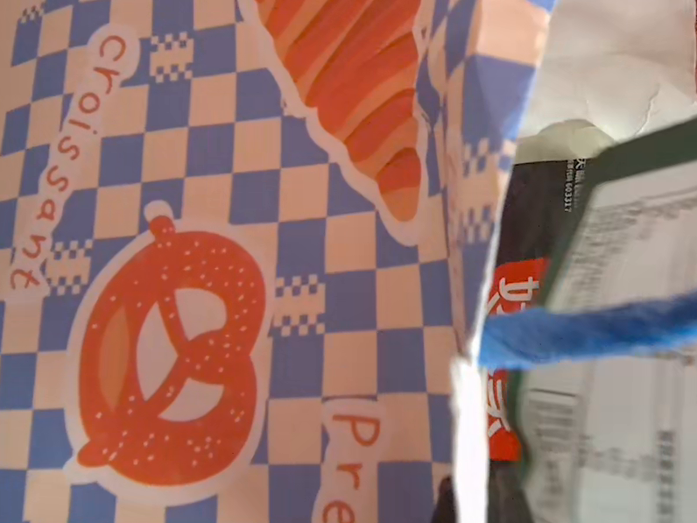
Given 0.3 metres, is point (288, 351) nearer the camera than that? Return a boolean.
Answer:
true
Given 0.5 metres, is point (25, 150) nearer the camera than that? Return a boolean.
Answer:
true
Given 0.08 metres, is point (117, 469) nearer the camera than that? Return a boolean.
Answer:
false
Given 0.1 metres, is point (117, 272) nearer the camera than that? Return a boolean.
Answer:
false
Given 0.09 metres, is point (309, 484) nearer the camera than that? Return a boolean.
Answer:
false
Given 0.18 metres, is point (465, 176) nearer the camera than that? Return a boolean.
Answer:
true
